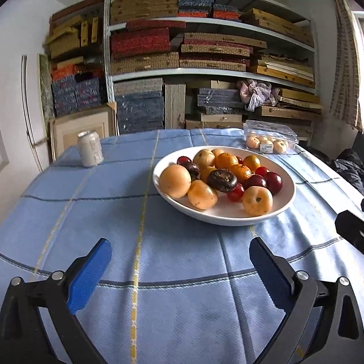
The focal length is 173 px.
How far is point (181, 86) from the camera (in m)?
1.192
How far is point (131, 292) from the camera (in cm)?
15.9
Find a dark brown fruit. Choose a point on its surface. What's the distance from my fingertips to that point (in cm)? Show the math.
Where the fingertips would meet: at (180, 235), depth ≈ 13.1 cm
Dark brown fruit: at (222, 181), depth ≈ 23.4 cm
Ahead = object depth − fingertip depth = 23.4 − 13.1 = 10.3 cm
Right of the fingertips ≈ 5.7 cm
Down from the fingertips ≈ -4.8 cm
Total distance = √(ahead² + right² + down²) = √(10.3² + 5.7² + (-4.8)²) = 12.7 cm
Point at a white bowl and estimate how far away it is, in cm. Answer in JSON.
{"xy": [286, 196], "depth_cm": 24.6}
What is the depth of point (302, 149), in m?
0.477
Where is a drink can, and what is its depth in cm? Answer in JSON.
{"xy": [89, 152], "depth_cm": 39.4}
